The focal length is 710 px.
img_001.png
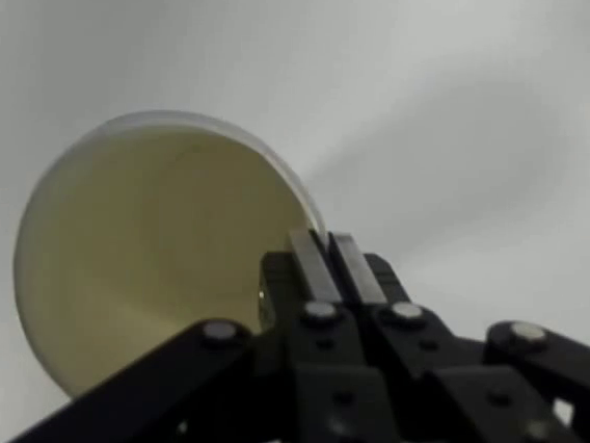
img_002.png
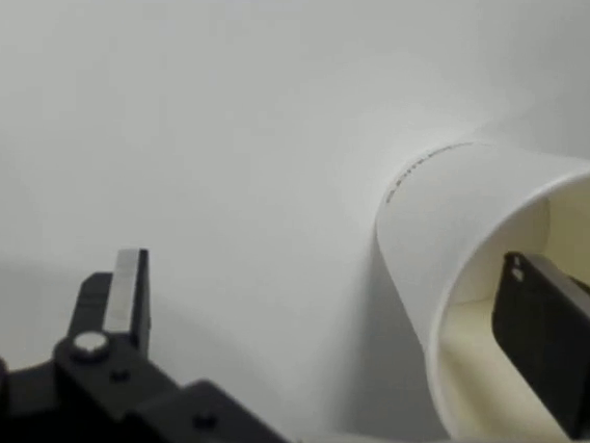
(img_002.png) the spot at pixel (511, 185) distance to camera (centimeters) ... 17.8
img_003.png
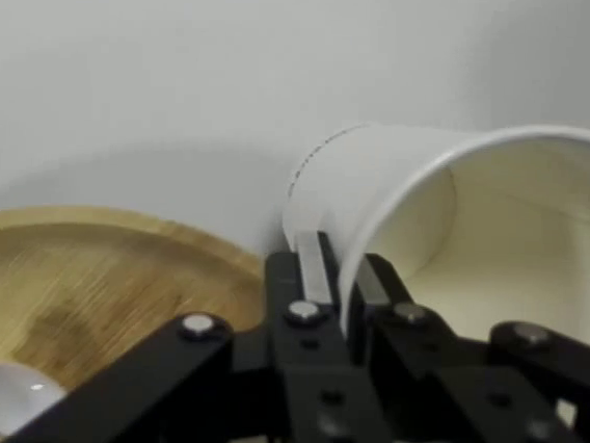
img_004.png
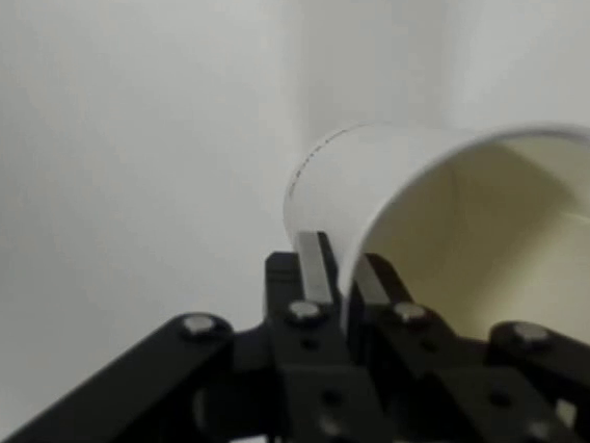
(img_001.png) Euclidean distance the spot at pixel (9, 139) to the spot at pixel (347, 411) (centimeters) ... 35.5
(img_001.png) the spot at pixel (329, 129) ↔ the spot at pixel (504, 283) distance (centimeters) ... 11.3
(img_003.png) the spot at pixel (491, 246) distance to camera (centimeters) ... 23.9
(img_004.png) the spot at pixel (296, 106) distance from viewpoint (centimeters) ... 32.0
